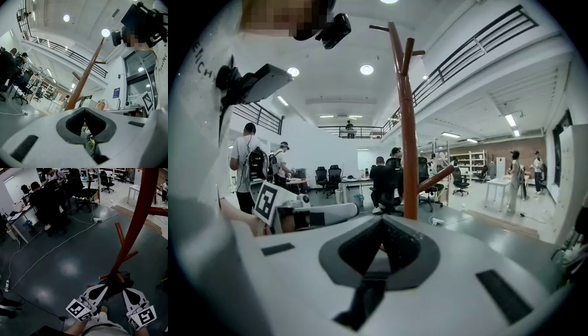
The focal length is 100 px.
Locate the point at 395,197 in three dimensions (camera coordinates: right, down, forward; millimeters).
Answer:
(291, 547, 1759)

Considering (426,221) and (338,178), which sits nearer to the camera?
(426,221)

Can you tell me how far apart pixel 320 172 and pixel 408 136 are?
16.146 ft

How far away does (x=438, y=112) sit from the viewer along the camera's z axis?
227.6 centimetres

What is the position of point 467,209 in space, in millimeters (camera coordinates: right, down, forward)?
(2457, 1182, 2156)

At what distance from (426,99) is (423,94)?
0.491m

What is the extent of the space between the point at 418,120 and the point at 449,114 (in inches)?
41.87

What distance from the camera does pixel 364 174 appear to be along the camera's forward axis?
2.508 metres

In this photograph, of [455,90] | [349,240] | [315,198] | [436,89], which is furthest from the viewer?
[315,198]

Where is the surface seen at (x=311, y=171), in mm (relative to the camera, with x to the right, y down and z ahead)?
(-3252, 203, 4156)

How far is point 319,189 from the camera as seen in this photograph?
4.204m

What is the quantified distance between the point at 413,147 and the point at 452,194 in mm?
4390

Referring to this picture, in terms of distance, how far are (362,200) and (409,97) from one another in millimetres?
2751

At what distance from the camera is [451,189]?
3700 mm

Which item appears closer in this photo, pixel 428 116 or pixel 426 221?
pixel 426 221

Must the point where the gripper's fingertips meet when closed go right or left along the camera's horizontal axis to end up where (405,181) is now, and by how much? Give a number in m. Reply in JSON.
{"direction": "right", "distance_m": 0.064}

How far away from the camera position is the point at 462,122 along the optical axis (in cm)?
289.2

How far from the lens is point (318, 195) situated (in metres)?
3.597

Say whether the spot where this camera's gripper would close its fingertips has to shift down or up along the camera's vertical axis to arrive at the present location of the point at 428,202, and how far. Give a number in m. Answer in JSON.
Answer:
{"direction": "down", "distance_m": 0.800}

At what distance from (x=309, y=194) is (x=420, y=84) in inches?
234.23

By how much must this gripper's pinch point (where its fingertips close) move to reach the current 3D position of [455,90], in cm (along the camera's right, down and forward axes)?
(161.3, -169.2, 139.6)

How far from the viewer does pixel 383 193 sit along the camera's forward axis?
177.3 cm

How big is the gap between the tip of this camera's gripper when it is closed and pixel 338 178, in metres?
4.114

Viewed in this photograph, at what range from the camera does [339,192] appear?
2.615 m

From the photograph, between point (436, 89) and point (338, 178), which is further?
point (338, 178)

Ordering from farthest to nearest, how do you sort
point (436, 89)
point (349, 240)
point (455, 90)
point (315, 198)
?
point (315, 198)
point (436, 89)
point (455, 90)
point (349, 240)

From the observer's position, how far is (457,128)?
137.06 inches
